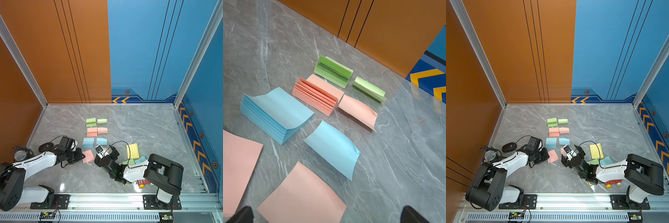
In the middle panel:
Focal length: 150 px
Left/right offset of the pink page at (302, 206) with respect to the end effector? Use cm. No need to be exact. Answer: 3 cm left.
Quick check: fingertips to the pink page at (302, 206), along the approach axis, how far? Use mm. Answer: Approx. 50 mm.
